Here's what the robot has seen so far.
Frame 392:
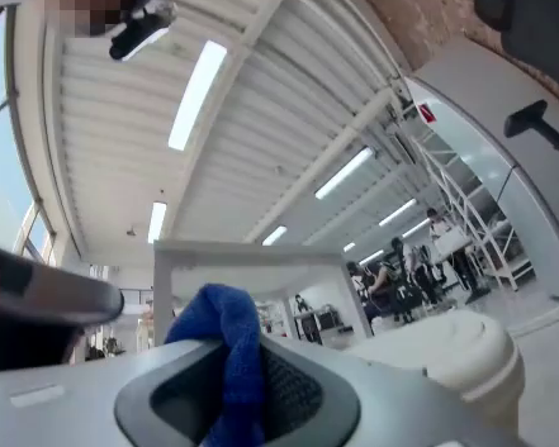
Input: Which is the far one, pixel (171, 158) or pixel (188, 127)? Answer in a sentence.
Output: Pixel (171, 158) is more distant.
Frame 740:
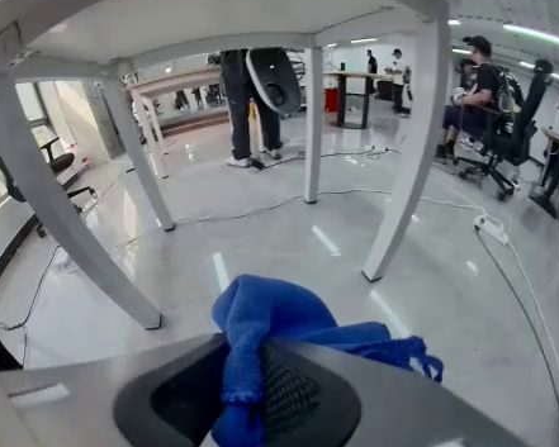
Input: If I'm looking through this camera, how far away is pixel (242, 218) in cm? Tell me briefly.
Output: Approximately 90 centimeters.
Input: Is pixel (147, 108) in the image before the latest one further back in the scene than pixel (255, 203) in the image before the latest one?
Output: No
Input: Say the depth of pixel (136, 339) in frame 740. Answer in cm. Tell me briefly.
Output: Around 42 centimeters.
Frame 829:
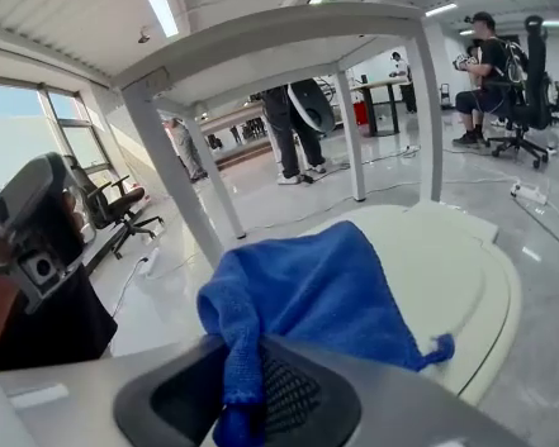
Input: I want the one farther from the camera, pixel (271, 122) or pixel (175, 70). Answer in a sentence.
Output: Pixel (271, 122) is the more distant one.
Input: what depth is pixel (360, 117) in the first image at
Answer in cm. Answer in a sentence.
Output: That's 268 centimeters.
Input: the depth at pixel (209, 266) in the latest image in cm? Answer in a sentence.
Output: That's 92 centimeters.
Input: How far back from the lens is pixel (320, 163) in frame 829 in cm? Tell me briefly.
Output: Roughly 169 centimeters from the viewpoint.
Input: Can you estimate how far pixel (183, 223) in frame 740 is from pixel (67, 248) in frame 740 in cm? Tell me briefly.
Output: Roughly 66 centimeters in a straight line.
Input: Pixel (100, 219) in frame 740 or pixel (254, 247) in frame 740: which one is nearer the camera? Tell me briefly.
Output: Pixel (254, 247) in frame 740, I think.
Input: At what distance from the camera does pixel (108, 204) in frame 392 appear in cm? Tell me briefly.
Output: About 253 centimeters.
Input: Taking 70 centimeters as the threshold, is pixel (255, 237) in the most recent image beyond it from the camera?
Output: Yes
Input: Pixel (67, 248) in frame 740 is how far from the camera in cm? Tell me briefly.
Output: 22 centimeters, roughly.
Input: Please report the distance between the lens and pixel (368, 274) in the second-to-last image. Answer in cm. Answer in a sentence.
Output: It's roughly 61 centimeters from the lens.
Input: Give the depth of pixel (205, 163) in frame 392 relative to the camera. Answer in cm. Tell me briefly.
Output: Depth: 270 centimeters.
